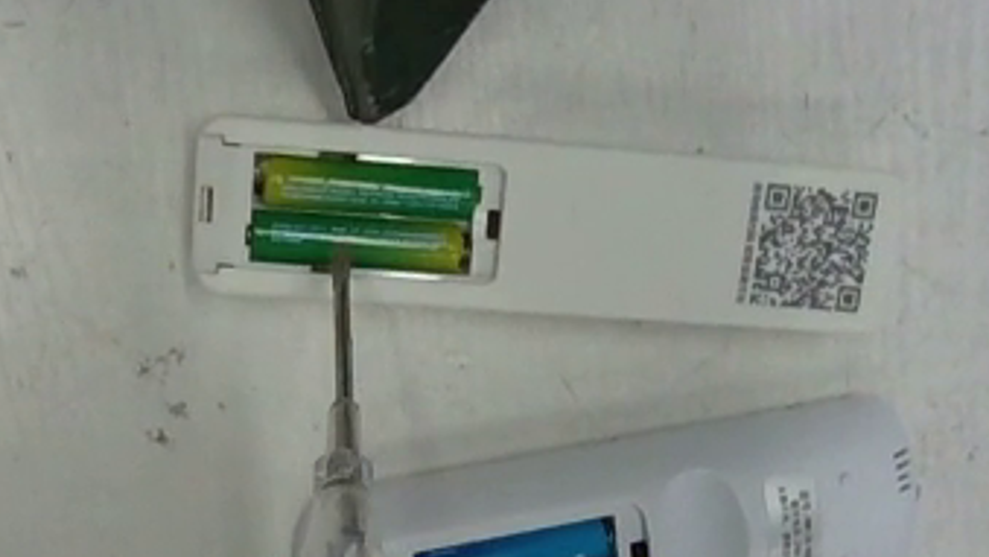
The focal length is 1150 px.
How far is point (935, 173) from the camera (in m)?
0.263
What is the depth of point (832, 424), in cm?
25.9
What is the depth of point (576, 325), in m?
0.260
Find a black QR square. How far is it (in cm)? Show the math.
Position in the image: (812, 234)
Opposite edges: (801, 307), (815, 188)
Apparent size = √((815 - 801)² + (307 - 188)²) = 120 px
Actual size ≈ 2.7 cm
Depth = focal length × actual size / apparent size = 1150 × 2.7 / 120 = 25.9 cm
